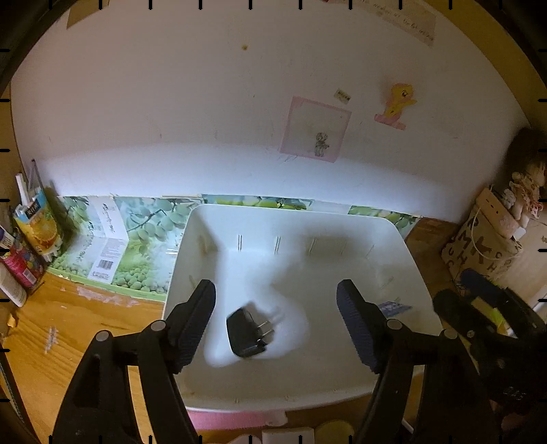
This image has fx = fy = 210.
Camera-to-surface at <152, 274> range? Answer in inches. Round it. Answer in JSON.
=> {"value_in": 11}
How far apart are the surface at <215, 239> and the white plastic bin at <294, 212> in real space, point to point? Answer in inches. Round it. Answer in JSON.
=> {"value_in": 5}
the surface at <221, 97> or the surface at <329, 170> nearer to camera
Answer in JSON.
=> {"value": "surface at <221, 97>"}
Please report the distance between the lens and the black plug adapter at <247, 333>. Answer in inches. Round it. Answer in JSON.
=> {"value_in": 9}
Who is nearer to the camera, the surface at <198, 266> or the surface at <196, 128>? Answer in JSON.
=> {"value": "surface at <196, 128>"}
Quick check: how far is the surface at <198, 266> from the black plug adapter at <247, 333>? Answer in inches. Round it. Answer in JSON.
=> {"value_in": 5}
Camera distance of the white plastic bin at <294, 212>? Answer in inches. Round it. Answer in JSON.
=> {"value_in": 11}
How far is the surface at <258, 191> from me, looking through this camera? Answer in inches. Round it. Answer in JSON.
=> {"value_in": 11}
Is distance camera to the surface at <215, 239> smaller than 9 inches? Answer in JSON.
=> {"value": false}
